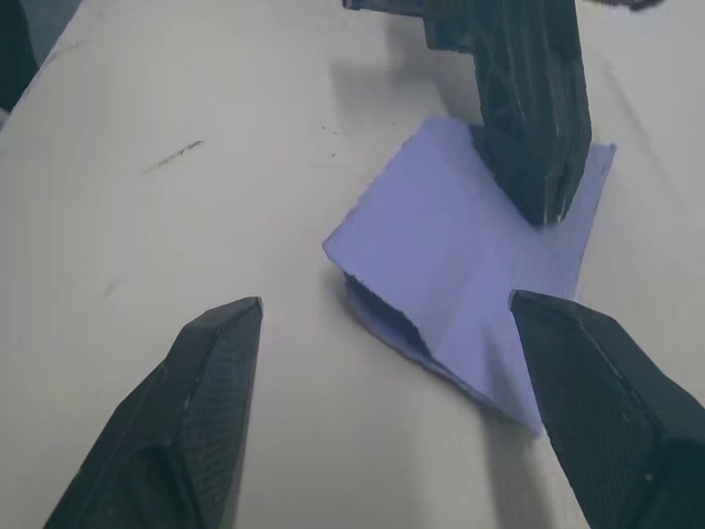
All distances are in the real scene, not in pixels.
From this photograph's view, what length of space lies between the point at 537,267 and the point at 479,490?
6.5 centimetres

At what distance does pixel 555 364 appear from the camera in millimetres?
81

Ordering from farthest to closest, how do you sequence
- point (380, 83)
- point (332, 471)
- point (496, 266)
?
point (380, 83) → point (496, 266) → point (332, 471)

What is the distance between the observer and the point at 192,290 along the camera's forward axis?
4.00 inches

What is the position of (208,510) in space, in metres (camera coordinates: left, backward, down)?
(0.023, -0.067, 0.039)

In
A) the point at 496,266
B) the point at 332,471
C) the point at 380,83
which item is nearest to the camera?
the point at 332,471

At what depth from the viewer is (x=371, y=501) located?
3.58 inches

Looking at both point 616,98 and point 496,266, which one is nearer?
point 496,266

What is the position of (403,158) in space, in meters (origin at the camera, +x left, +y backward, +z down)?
(-0.015, -0.126, -0.030)

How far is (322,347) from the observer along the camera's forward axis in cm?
10.3

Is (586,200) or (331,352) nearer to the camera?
(331,352)

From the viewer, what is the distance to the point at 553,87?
0.12 m

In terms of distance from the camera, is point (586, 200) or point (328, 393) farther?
point (586, 200)

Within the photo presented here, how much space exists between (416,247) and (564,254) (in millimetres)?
57

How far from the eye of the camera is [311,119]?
0.14 m

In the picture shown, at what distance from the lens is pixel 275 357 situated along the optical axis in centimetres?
9.9

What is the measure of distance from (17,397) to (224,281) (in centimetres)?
4.6

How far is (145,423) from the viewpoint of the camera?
0.200 feet

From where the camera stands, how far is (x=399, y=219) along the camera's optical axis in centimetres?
11.3

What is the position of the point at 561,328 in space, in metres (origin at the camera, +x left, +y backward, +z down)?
(-0.039, -0.080, 0.013)

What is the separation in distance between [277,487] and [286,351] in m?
0.03

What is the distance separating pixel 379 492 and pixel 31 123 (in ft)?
0.41

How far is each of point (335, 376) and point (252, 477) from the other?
0.090ft
